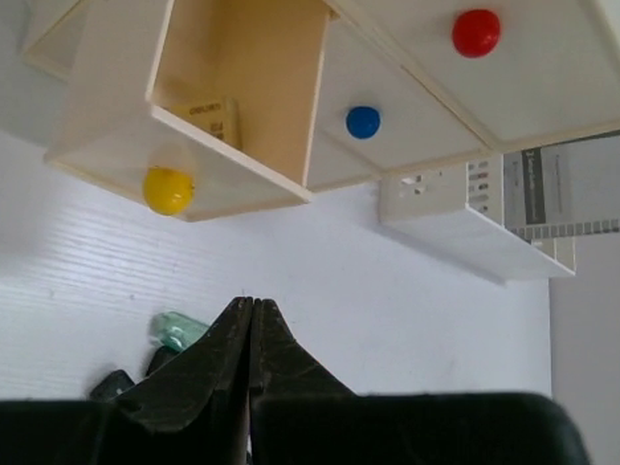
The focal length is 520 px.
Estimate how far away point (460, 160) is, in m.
0.329
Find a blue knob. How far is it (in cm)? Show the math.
Location: (362, 118)
Edges: (346, 122), (379, 122)
Size in the image = 379 - 346 = 33 px
Actual size ≈ 1.8 cm
Distance = focal length × actual size / size in the image = 520 × 1.8 / 33 = 28.4 cm
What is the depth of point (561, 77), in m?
0.237
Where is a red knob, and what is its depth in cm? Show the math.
Location: (476, 32)
Edges: (452, 33), (500, 33)
Size in the image = 500 - 452 = 48 px
Actual size ≈ 1.8 cm
Distance = focal length × actual size / size in the image = 520 × 1.8 / 48 = 19.5 cm
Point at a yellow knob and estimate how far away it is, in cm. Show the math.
Location: (167, 187)
Edges: (143, 191), (192, 191)
Size in the image = 192 - 143 = 49 px
Actual size ≈ 1.8 cm
Distance = focal length × actual size / size in the image = 520 × 1.8 / 49 = 19.1 cm
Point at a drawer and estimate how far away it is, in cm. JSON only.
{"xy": [567, 72], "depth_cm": 23.2}
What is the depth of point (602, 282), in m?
0.813
